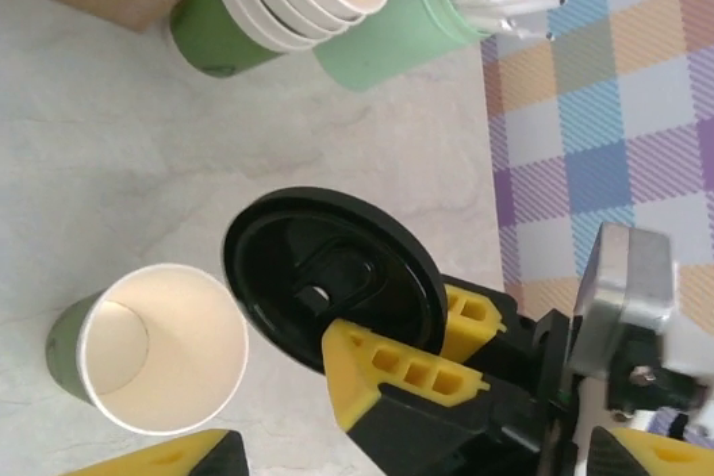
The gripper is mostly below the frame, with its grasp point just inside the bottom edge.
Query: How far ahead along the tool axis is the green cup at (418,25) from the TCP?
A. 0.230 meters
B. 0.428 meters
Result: B
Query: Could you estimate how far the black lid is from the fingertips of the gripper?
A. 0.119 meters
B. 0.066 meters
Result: A
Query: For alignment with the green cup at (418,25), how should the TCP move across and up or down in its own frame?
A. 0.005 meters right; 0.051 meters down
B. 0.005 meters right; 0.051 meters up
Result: B
